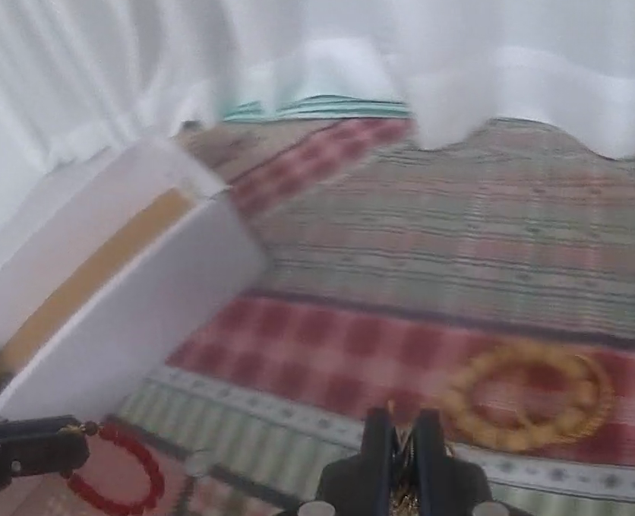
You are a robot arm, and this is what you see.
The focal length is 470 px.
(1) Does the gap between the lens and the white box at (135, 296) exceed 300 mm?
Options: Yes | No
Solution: Yes
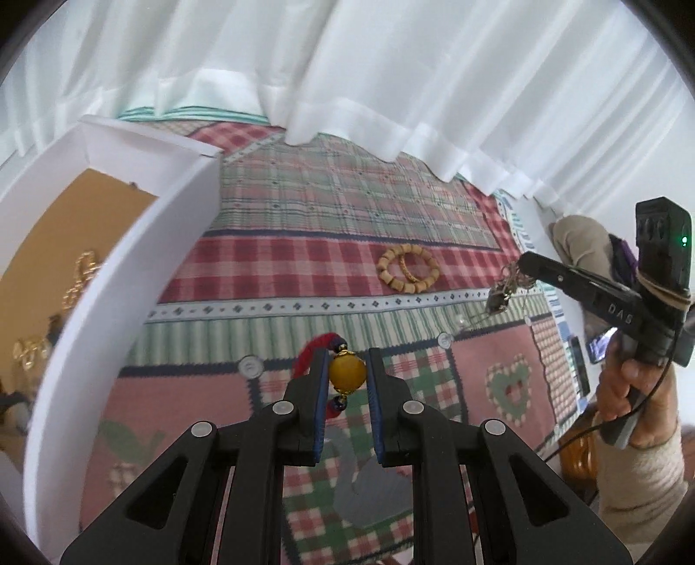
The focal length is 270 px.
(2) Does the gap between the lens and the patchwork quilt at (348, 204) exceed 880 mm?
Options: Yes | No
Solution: No
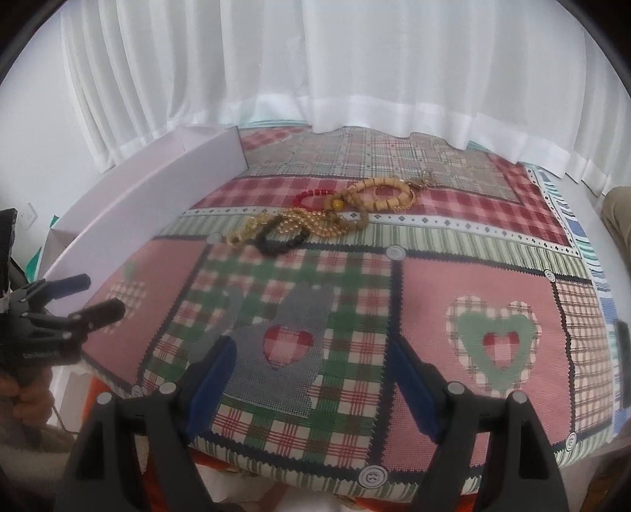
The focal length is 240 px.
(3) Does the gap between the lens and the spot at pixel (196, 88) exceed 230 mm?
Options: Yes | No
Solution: Yes
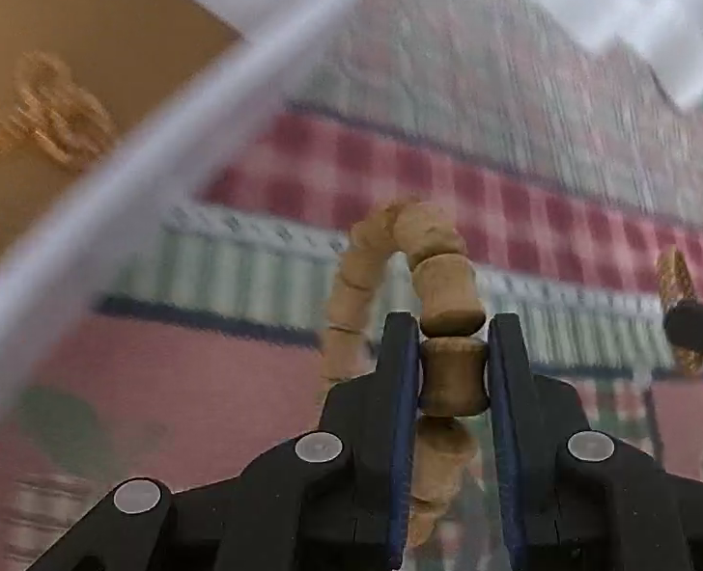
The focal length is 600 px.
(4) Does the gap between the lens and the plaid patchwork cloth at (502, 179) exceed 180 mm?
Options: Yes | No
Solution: Yes
